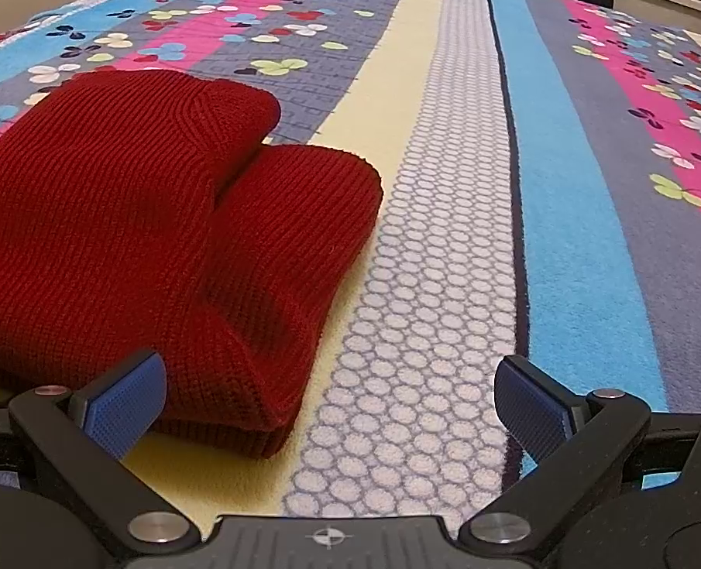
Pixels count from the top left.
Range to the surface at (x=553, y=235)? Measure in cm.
Around 48.1 centimetres.
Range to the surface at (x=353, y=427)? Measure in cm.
Around 30.9 centimetres.
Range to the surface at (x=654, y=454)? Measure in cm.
Around 8.5 centimetres.
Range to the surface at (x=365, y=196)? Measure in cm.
Around 39.6 centimetres.
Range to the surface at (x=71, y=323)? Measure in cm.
Around 25.3 centimetres.
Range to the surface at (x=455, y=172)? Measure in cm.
Around 54.8 centimetres.
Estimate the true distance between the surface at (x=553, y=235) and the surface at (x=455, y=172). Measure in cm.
Straight line: 12.1 centimetres.
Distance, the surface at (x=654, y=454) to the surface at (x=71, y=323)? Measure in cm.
Somewhere around 24.7 centimetres.
